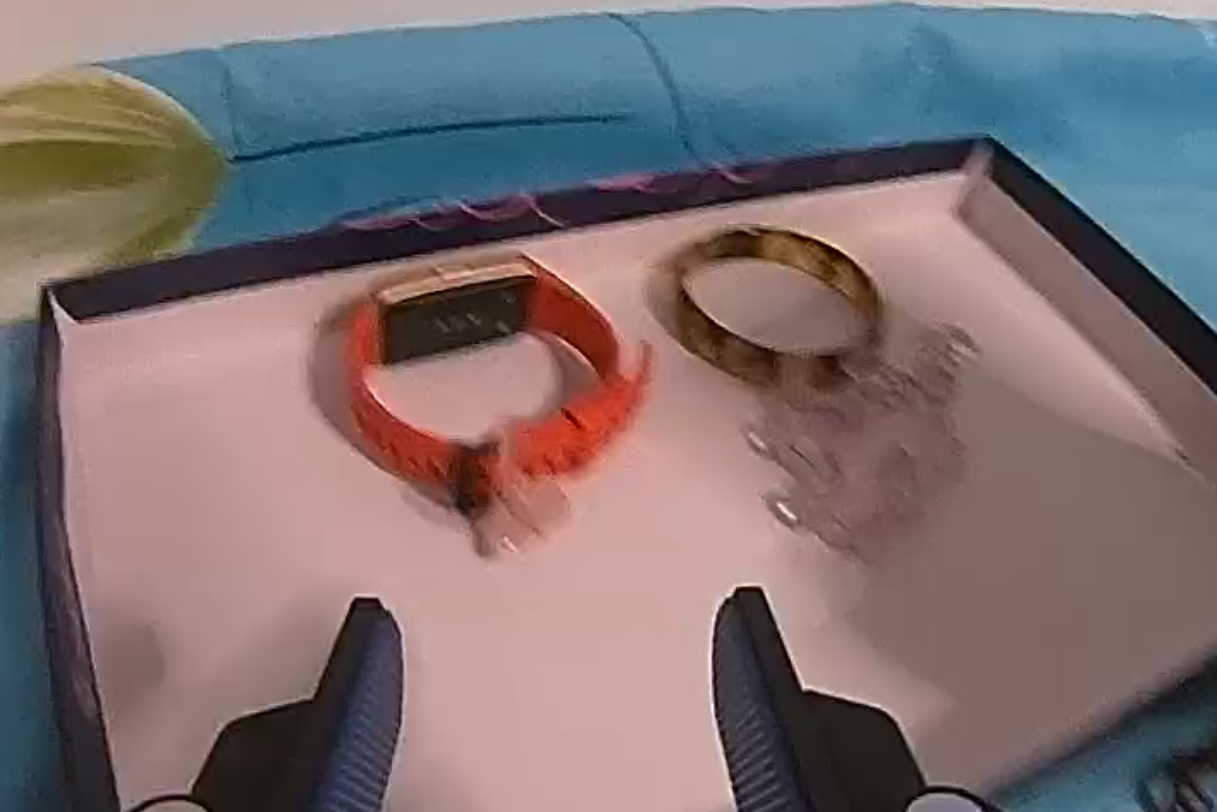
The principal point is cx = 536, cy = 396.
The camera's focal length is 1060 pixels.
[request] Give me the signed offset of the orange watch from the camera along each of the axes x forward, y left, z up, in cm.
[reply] 22.4, 1.1, -2.7
